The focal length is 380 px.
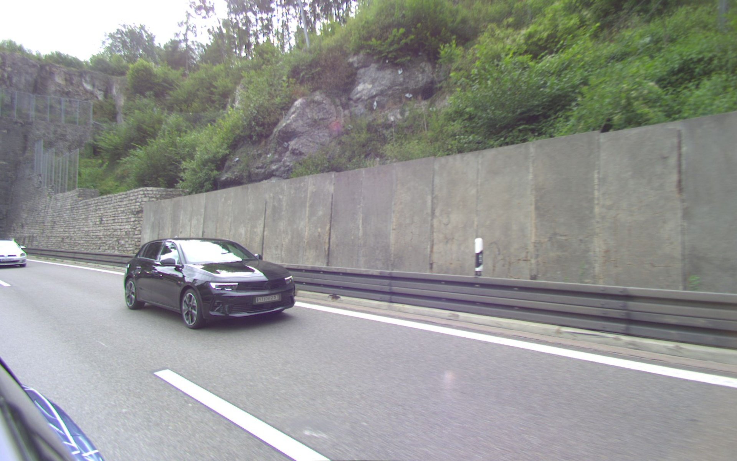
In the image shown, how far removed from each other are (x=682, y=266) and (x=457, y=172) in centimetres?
380

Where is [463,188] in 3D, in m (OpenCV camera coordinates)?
(1.98, -0.77, 7.50)

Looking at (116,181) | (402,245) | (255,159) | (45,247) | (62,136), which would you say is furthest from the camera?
(62,136)

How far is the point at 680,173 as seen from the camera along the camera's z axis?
5.30 meters

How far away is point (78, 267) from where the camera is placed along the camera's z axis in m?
20.6

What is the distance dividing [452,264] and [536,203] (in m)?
1.88

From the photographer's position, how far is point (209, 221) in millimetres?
14237

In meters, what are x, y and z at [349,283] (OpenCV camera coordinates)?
(-0.29, 1.18, 8.55)

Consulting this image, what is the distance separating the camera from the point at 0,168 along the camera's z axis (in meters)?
40.0

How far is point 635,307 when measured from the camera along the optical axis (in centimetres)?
502

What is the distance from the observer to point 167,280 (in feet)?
23.3

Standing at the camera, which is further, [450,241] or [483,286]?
[450,241]

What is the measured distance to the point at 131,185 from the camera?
3355cm

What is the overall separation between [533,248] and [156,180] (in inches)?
1304

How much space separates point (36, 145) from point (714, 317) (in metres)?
55.1

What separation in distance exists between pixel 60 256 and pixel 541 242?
2953 cm

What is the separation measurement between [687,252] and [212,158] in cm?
1767

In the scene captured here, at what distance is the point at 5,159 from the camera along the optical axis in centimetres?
4035

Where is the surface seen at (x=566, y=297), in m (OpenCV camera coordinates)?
(2.97, 0.97, 5.59)

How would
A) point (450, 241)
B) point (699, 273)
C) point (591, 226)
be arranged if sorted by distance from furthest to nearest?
point (450, 241)
point (591, 226)
point (699, 273)

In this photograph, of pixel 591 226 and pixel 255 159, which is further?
pixel 255 159

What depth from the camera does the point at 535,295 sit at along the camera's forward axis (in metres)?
5.81

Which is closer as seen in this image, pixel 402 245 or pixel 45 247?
pixel 402 245
